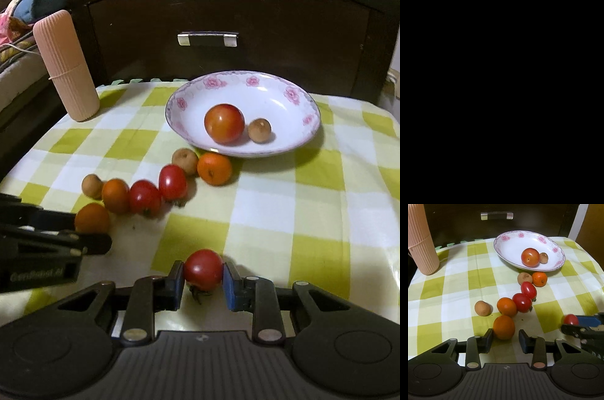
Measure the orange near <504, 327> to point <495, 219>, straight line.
Roughly 12.2 inches
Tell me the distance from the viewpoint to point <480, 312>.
Roughly 6.9 inches
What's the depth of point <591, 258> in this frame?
Roughly 11.7 inches
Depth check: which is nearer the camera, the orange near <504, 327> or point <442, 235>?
The orange near <504, 327>
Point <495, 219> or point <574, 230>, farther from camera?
Point <574, 230>
